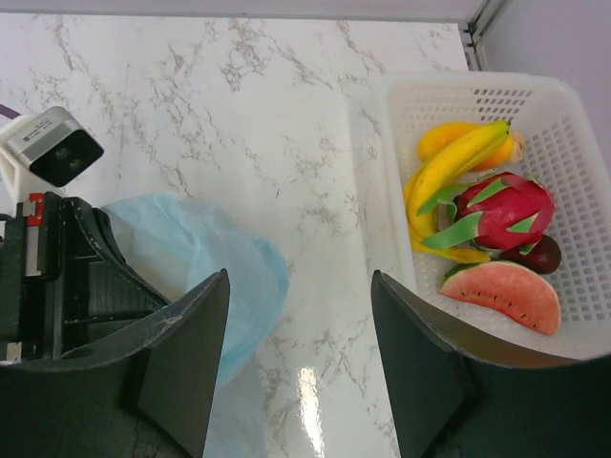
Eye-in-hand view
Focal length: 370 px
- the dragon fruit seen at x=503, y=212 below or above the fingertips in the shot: above
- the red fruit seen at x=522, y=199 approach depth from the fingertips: 208 millimeters
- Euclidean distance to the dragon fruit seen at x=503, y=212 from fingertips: 345 millimeters
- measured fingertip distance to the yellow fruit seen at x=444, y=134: 402 millimeters
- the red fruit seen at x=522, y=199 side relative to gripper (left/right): right
